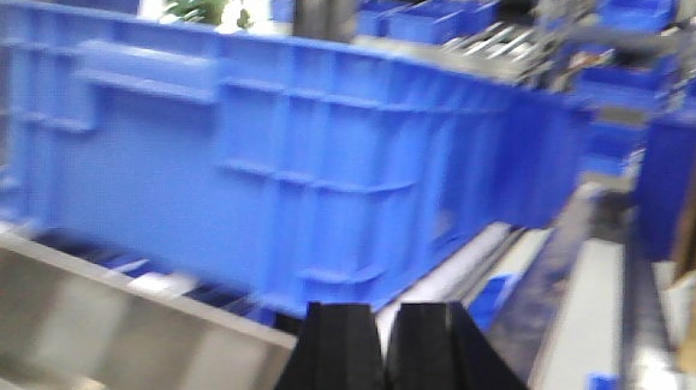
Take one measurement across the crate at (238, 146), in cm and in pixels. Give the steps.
Physical size ≈ 16.9 cm
Opposite edges: (214, 281), (259, 37)
Apparent size = √((259 - 214)² + (281 - 37)²) = 248 px
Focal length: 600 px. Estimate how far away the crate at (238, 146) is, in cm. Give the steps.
Distance from the camera = focal length · physical size / apparent size = 600 · 16.9 / 248 = 40.9 cm
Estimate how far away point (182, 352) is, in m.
0.338
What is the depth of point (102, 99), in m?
0.425
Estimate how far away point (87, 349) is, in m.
0.367
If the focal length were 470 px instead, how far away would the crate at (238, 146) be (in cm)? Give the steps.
Distance from the camera = focal length · physical size / apparent size = 470 · 16.9 / 248 = 32.0 cm
